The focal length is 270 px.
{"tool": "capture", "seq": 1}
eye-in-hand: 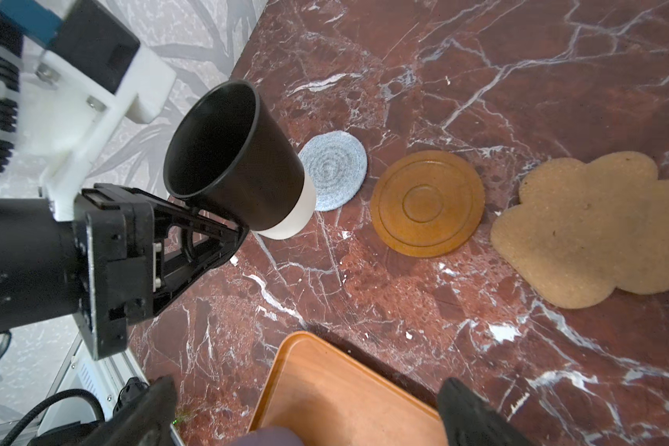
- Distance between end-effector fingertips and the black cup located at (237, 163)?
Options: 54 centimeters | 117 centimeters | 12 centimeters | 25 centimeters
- 12 centimeters
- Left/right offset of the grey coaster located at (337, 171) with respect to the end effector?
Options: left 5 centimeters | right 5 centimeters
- right 5 centimeters
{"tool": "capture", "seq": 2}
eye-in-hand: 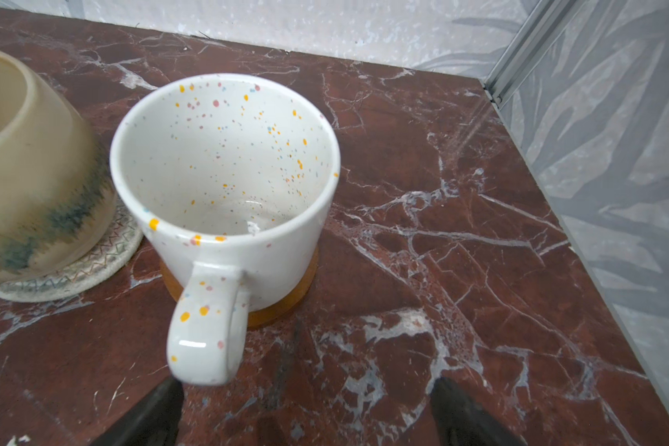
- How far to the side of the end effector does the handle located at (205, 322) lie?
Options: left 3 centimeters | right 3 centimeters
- left 3 centimeters
